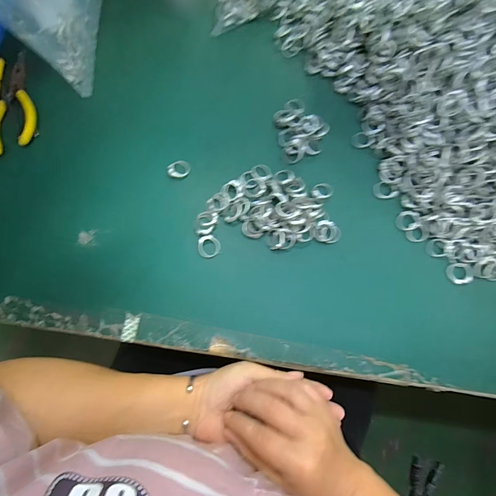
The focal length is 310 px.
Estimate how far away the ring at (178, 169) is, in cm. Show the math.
Endpoints: (166, 169), (190, 169)
Real span ≈ 2.7 cm
Apparent span = 190 - 166 = 24 px
Depth = focal length · real span / apparent span = 310 · 2.7 / 24 = 34.9 cm
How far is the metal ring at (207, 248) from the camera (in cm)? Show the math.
Endpoints: (209, 234), (209, 258)
Real span ≈ 2.5 cm
Apparent span = 258 - 234 = 24 px
Depth = focal length · real span / apparent span = 310 · 2.5 / 24 = 32.3 cm
